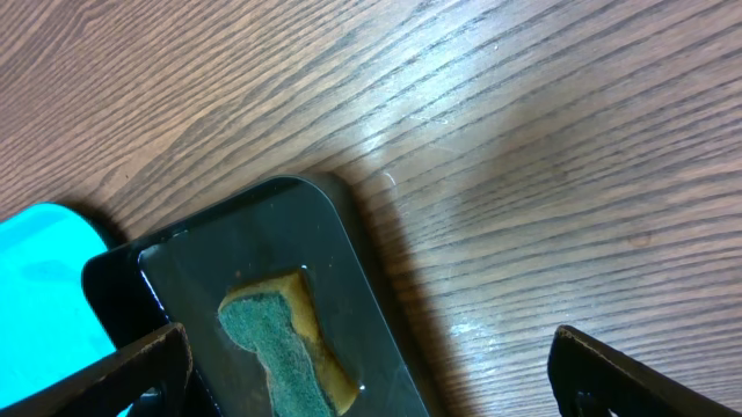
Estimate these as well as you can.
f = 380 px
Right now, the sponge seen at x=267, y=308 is 13.3 centimetres from the gripper tips.
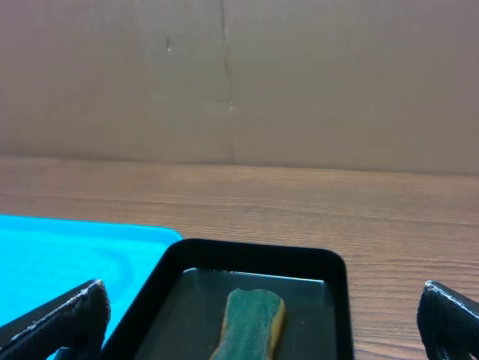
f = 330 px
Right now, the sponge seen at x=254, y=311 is 19.9 centimetres from the gripper tips.
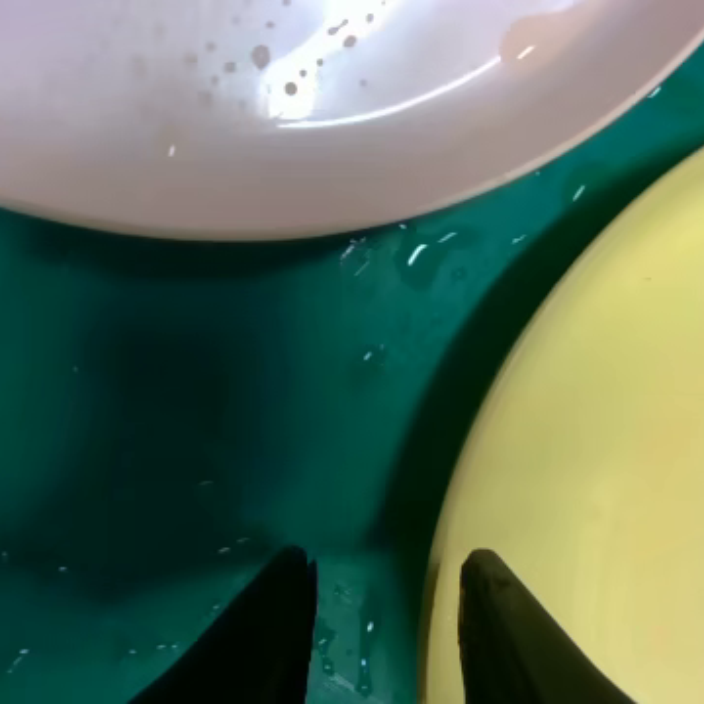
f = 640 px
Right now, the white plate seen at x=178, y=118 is 7.8 centimetres from the gripper tips.
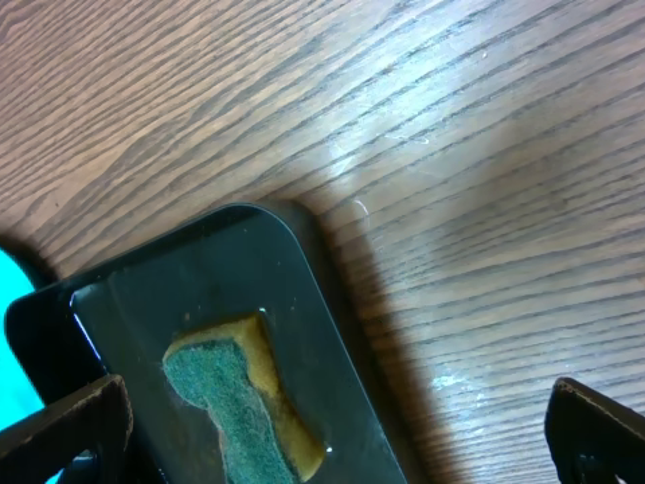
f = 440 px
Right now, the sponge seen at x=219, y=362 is 13.4 centimetres from the gripper tips.
